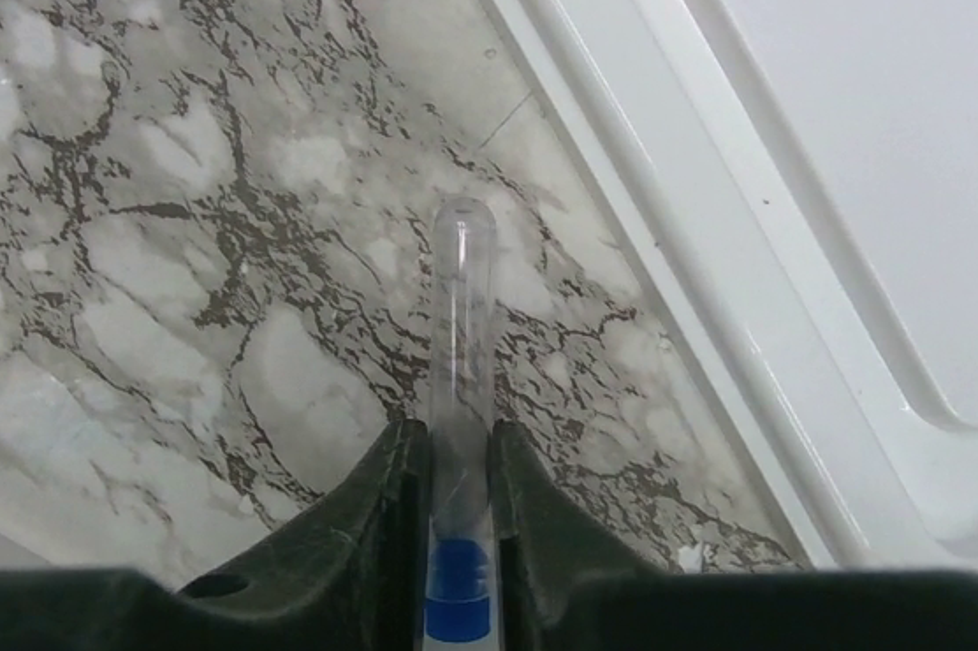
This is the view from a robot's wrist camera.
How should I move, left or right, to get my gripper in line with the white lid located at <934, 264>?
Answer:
right
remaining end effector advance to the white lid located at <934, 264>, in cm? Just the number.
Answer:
2.2
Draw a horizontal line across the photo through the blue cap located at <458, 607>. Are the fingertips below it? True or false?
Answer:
False
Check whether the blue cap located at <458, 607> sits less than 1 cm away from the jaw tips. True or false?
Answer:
False
